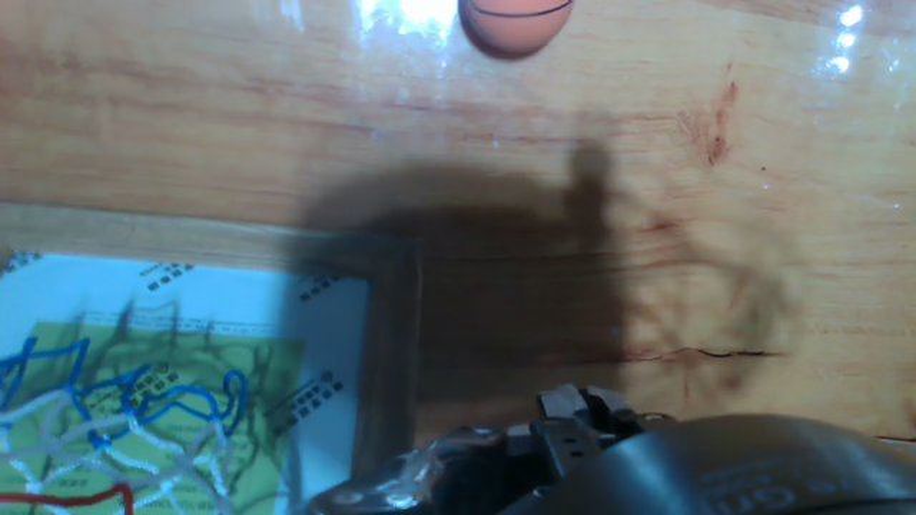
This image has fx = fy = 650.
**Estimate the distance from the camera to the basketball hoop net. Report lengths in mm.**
about 303 millimetres

